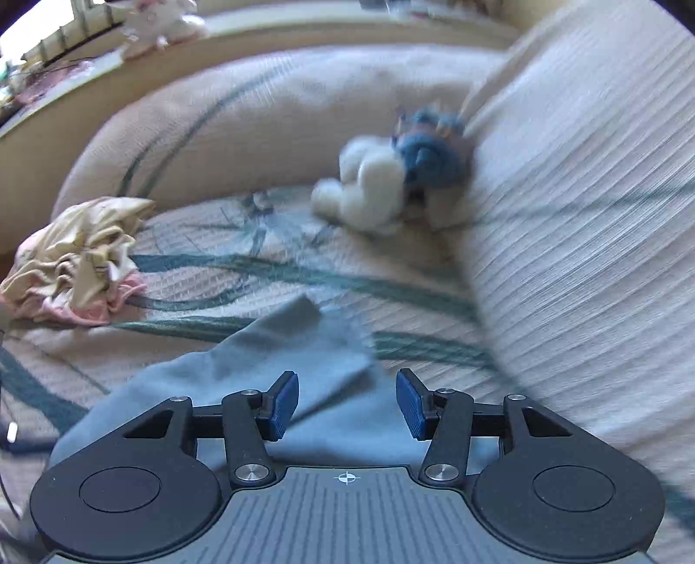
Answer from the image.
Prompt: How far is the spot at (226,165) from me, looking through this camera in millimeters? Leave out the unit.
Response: 323

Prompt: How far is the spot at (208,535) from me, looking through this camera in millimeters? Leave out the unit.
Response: 38

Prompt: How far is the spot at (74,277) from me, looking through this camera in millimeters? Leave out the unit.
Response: 222

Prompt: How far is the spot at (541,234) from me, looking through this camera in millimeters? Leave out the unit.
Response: 166

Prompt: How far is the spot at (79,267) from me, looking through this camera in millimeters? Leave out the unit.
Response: 224

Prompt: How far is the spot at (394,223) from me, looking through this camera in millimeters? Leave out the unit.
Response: 275

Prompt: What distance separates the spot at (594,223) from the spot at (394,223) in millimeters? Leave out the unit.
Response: 170

